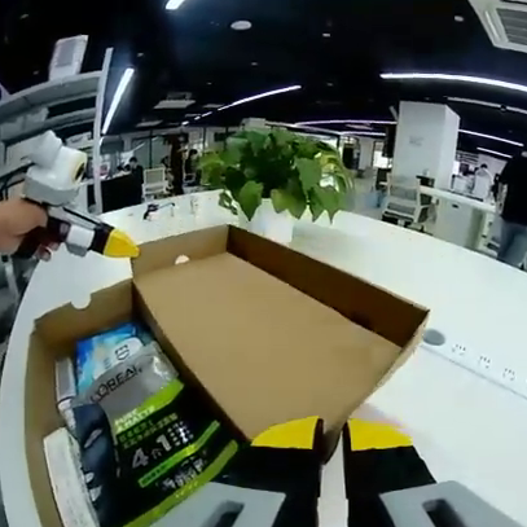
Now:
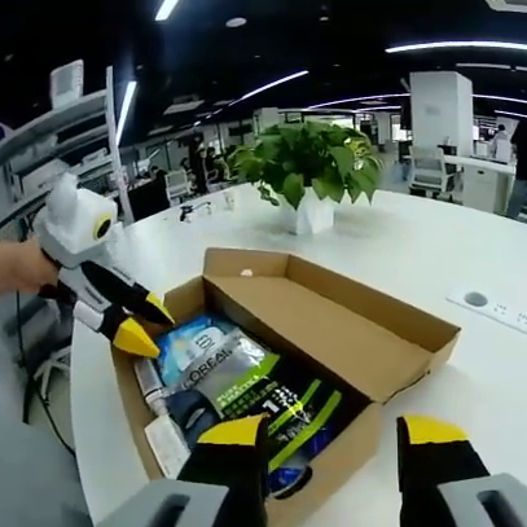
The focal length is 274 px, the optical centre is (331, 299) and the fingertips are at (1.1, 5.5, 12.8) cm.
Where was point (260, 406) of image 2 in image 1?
[153, 440]
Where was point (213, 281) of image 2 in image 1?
[138, 286]
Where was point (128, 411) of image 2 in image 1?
[28, 417]
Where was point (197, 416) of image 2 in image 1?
[95, 436]
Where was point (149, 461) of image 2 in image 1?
[38, 475]
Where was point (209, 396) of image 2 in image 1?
[109, 417]
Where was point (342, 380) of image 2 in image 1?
[239, 428]
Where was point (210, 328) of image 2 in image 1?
[132, 338]
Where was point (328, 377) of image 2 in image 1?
[225, 422]
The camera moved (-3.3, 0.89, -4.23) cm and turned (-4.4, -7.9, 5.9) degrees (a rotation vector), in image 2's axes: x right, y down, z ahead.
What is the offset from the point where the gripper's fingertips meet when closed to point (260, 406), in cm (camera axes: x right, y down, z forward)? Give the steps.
Same point in image 1: (153, 440)
Lens distortion: too large to triangulate
Depth by eye: about 20.1 cm
Right of the camera: about -5.7 cm
Down from the camera: about 8.5 cm
From the fingertips = (right, down, depth) - fingertips = (-5.7, 8.5, 20.1) - (1.1, 5.5, 12.8) = (-6.8, 3.0, 7.3) cm
Would the fingertips close on that exact spot? no
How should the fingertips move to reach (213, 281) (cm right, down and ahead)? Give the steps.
Same point in image 1: (138, 286)
Lens distortion: too large to triangulate
Depth by eye: about 32.6 cm
Right of the camera: about -15.1 cm
Down from the camera: about -2.3 cm
From the fingertips = (right, down, depth) - fingertips = (-15.1, -2.3, 32.6) - (1.1, 5.5, 12.8) = (-16.2, -7.8, 19.8) cm
Would the fingertips close on that exact spot? no
